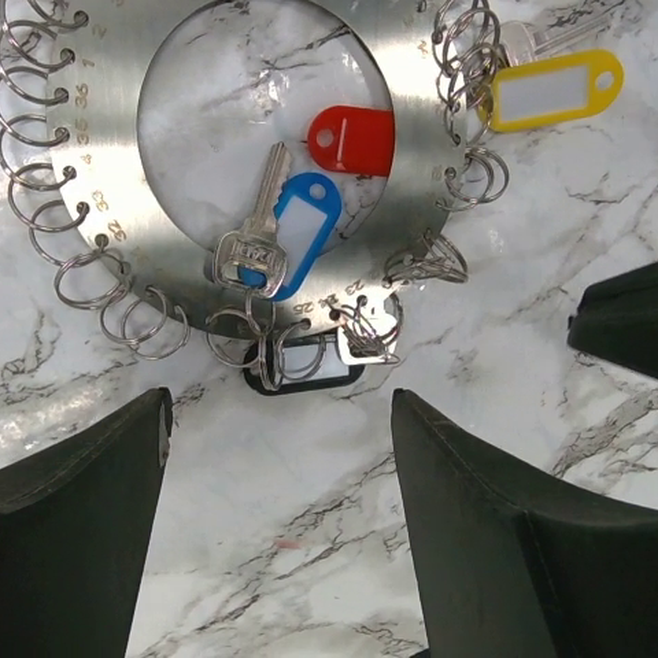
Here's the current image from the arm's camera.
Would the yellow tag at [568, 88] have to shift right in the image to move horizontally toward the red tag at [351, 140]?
No.
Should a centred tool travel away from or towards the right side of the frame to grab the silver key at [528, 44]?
Towards.
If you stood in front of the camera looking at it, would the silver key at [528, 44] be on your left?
Yes.
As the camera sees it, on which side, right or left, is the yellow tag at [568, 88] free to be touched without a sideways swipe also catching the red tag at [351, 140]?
Right.
